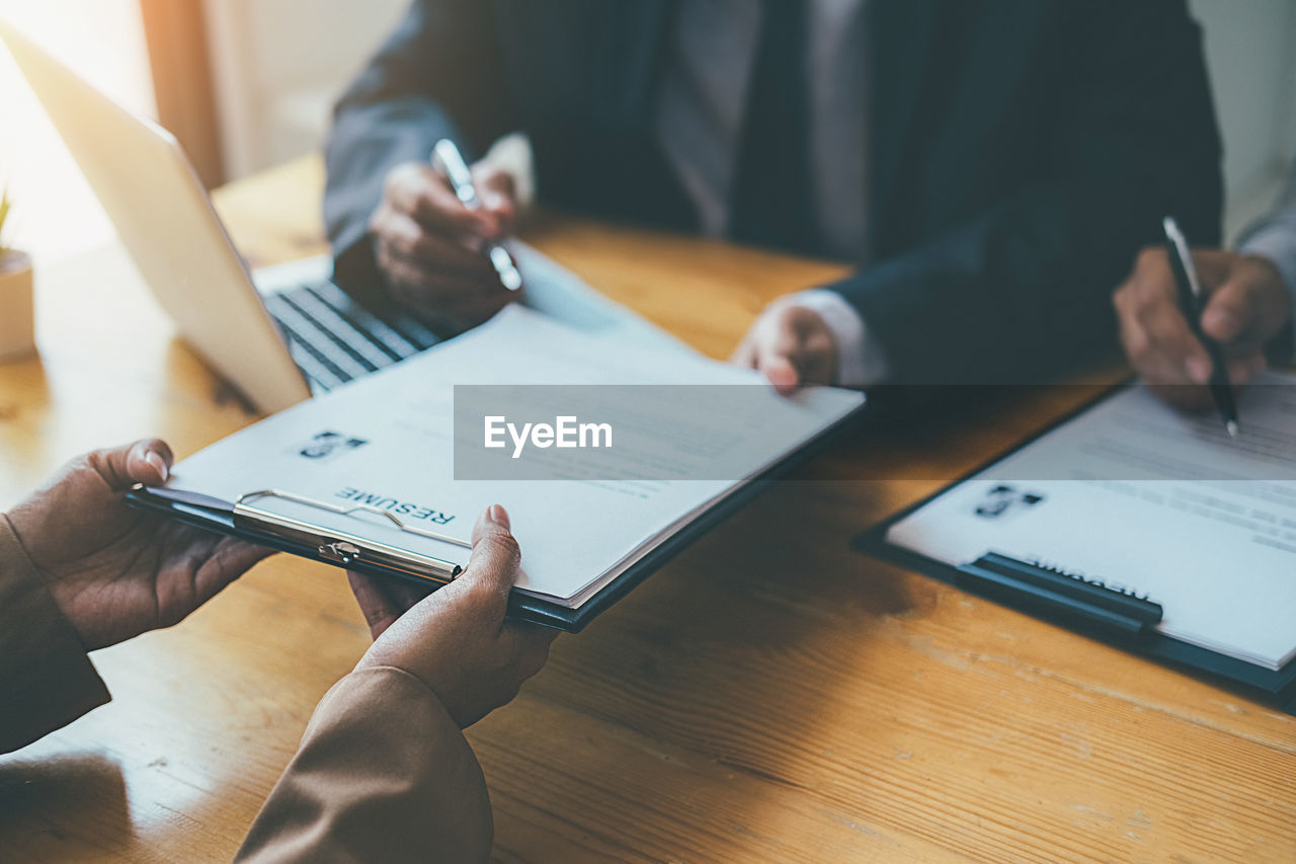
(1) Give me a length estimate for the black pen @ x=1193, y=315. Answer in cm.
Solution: 14.2 cm
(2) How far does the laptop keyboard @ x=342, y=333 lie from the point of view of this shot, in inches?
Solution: 37.5 in
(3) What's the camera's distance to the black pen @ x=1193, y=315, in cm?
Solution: 88.5 cm
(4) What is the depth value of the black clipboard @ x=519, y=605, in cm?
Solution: 60.5 cm
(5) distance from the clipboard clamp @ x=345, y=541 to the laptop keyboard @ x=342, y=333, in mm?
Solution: 350 mm
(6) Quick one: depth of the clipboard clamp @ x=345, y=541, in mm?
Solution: 628 mm
